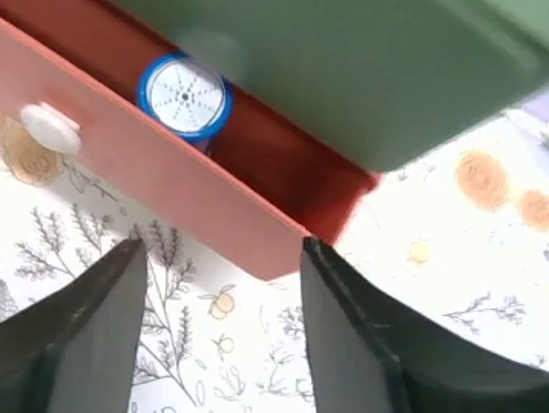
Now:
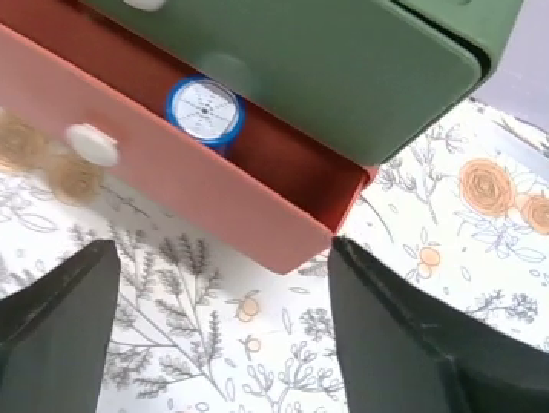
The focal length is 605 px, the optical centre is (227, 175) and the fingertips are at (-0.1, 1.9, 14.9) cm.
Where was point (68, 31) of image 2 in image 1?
out of view
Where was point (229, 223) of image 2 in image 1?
[207, 223]
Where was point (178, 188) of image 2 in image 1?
[151, 180]
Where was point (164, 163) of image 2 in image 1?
[135, 154]
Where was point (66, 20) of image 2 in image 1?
out of view
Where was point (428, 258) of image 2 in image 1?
[417, 255]
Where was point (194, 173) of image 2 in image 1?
[170, 168]
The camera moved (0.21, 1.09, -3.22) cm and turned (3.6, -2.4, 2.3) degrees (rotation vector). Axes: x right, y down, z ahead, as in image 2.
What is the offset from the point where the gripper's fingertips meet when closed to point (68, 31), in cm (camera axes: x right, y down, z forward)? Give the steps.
In image 1: out of view, so can't triangulate
Depth by eye ~ 27.5 cm
Right of the camera = (x - centre x) * depth / focal length = (68 - 227) * 27.5 / 605 = -7.2 cm
Down from the camera = (y - centre y) * depth / focal length = (31 - 175) * 27.5 / 605 = -6.5 cm
From the fingertips = (right, down, depth) - fingertips = (-7.2, -6.5, 27.5) - (-0.1, 1.9, 14.9) = (-7.1, -8.4, 12.6) cm
Between the fingers? no
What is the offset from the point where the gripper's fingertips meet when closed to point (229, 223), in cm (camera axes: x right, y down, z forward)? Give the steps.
In image 1: (207, 223)
Lens distortion: small
With the camera's turn undone = (207, 223) rotated by (-3.6, 2.4, -2.3) degrees = (235, 262)
Parallax in y = 262 - 223 = 39 px
Pixels from centre = 262 - 175 = 87 px
Depth = (focal length * move down - pixels from centre * move ahead) / parallax = (605 * 1.09 - 87 * (-3.22)) / 39 = (659.45 - (-280.14)) / 39 = 939.59 / 39 = 24.1 cm
Right of the camera = (x - centre x) * depth / focal length = (229 - 227) * 24.1 / 605 = 0.1 cm
Down from the camera = (y - centre y) * depth / focal length = (223 - 175) * 24.1 / 605 = 1.9 cm
From the fingertips = (right, down, depth) - fingertips = (0.1, 1.9, 24.1) - (-0.1, 1.9, 14.9) = (0.2, 0.0, 9.2) cm
Between the fingers? no
